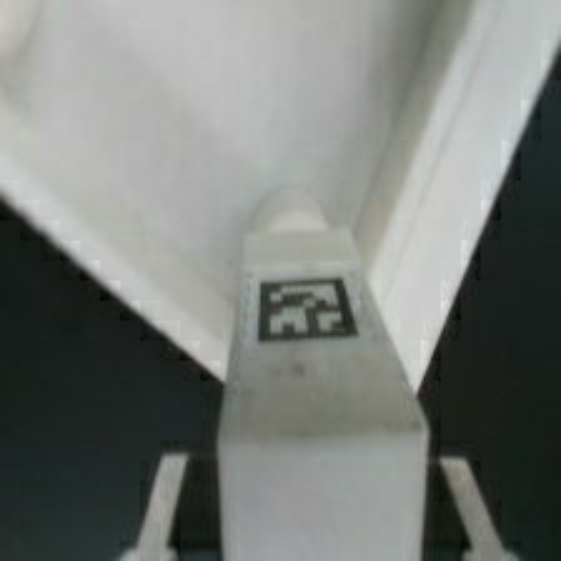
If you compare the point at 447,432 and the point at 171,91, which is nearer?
the point at 171,91

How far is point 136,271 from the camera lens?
12.2cm

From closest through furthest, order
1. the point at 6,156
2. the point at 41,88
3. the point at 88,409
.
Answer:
the point at 6,156
the point at 41,88
the point at 88,409

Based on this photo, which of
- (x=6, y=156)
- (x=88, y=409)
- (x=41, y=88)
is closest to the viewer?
(x=6, y=156)

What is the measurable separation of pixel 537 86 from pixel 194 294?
116 millimetres

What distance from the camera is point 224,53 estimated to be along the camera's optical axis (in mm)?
139

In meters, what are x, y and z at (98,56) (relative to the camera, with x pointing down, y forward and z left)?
(-0.042, 0.136, 0.063)

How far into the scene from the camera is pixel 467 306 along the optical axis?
16.4cm

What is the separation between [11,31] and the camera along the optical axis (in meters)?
0.131

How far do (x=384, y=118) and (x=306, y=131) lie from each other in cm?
2.9

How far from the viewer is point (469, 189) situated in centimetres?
12.6

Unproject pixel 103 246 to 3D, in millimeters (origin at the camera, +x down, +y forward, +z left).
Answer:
(-5, 120, 54)

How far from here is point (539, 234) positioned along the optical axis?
162 millimetres

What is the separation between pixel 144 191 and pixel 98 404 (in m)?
0.053

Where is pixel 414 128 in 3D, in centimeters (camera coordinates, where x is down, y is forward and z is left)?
(-2.7, 13.0, -4.3)

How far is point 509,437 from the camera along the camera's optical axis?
0.177m

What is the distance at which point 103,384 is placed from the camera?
6.19 inches

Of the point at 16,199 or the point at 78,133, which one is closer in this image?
the point at 16,199

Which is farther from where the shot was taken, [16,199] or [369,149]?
[369,149]

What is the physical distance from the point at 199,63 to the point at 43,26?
51mm

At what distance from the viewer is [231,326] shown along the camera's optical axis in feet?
0.462

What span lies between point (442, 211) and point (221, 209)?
0.077 metres
